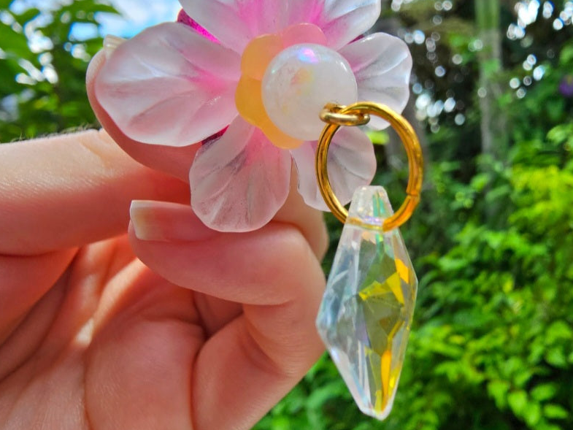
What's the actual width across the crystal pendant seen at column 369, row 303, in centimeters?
1.4 cm

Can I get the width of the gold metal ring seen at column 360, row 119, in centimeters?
1.7 cm

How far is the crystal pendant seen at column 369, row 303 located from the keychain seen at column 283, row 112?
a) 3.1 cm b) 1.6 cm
a

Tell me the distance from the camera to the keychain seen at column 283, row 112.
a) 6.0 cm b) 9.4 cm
b

